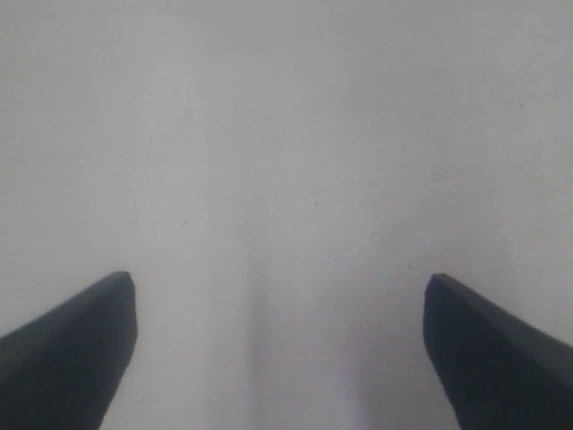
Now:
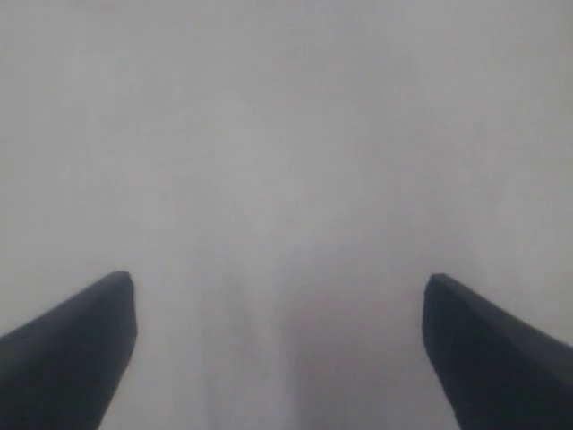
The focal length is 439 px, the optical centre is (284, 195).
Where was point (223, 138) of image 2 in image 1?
[312, 149]
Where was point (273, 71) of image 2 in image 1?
[366, 85]
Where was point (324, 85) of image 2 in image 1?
[418, 102]
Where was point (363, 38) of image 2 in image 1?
[461, 57]
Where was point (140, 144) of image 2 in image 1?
[230, 150]
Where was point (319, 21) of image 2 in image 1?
[416, 37]
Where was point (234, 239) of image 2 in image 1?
[317, 250]
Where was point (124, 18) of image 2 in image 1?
[222, 27]
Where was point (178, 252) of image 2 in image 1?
[261, 257]
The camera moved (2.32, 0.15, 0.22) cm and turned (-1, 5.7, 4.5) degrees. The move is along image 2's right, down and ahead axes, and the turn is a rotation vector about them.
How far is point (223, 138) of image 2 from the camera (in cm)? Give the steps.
Same point in image 1: (312, 149)
Lens distortion: small
With the camera's turn undone = (312, 149) rotated by (1, -5.7, -4.5) degrees = (264, 141)
Parallax in x = 264 − 223 = 41 px
Pixels from centre = 264 − 284 = -20 px
Depth = (focal length × move right − pixels from centre × move ahead) ÷ parallax = (439 × 2.32 − (-20) × 0.22) ÷ 41 = (1018.48 − (-4.4)) ÷ 41 = 1022.88 ÷ 41 = 24.9 cm
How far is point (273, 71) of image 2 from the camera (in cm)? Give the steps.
Same point in image 1: (366, 85)
Lens distortion: small
With the camera's turn undone = (366, 85) rotated by (1, -5.7, -4.5) degrees = (313, 74)
Parallax in x = 313 − 273 = 40 px
Pixels from centre = 313 − 284 = 29 px
Depth = (focal length × move right − pixels from centre × move ahead) ÷ parallax = (439 × 2.32 − 29 × 0.22) ÷ 40 = (1018.48 − 6.38) ÷ 40 = 1012.1 ÷ 40 = 25.3 cm
